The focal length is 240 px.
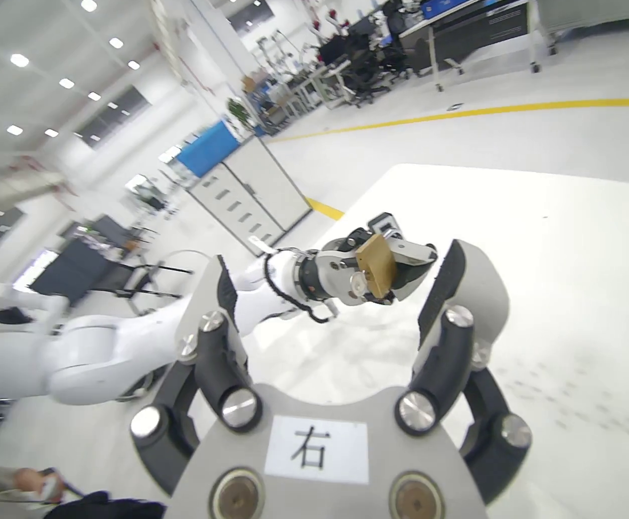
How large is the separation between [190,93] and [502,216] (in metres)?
7.523

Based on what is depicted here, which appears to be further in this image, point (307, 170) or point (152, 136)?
point (152, 136)

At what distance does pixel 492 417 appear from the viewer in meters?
0.066

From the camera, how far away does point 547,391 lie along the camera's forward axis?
8.79 inches

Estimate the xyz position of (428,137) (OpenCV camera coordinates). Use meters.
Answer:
(1.134, -1.197, 2.209)

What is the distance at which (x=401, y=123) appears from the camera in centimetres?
279.6

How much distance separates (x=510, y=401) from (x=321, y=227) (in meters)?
2.138

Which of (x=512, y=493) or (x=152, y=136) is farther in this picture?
(x=152, y=136)

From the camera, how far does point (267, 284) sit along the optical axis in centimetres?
34.1

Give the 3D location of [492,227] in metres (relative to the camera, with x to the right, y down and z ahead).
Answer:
(0.293, -0.052, 0.370)

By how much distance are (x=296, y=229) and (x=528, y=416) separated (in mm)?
2480

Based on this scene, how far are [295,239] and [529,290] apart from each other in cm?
226.0

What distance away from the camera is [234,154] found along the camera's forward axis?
2098 millimetres

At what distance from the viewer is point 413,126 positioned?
2.549m

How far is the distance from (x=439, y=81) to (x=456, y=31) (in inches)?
20.86

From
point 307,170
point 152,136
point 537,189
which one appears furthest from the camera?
point 152,136

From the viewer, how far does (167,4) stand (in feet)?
11.903

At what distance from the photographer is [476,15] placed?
6.776 ft

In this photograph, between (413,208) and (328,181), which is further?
(328,181)

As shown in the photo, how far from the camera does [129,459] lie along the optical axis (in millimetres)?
1574

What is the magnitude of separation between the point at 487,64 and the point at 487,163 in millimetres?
2055

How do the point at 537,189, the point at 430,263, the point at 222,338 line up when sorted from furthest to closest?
1. the point at 537,189
2. the point at 430,263
3. the point at 222,338

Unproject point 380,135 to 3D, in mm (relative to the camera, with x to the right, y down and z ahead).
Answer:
(871, -1582, 2921)
